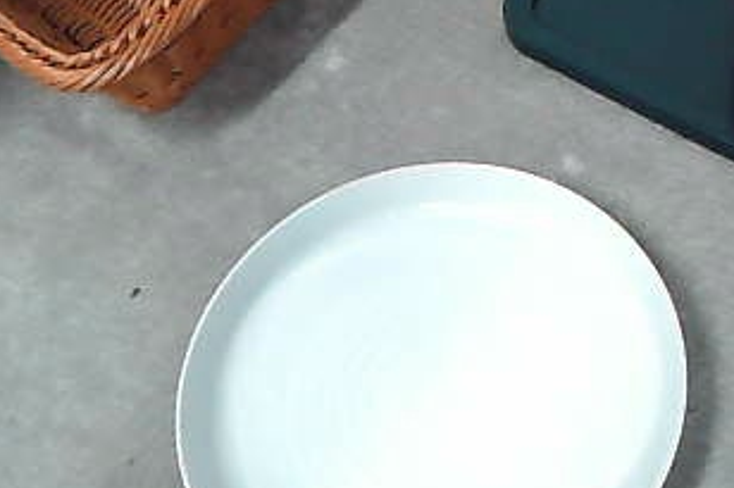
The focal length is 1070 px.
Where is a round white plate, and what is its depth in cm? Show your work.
Pixel: (439, 367)
Edge pixels: (178, 432), (686, 365)
Apparent size = sqrt((686 - 178)^2 + (432 - 365)^2) = 512 px
Actual size: about 18.4 cm
Depth = focal length * actual size / apparent size = 1070 * 18.4 / 512 = 38.5 cm
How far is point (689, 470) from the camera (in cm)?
36.4
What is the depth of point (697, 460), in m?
0.365
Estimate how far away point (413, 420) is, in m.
0.393
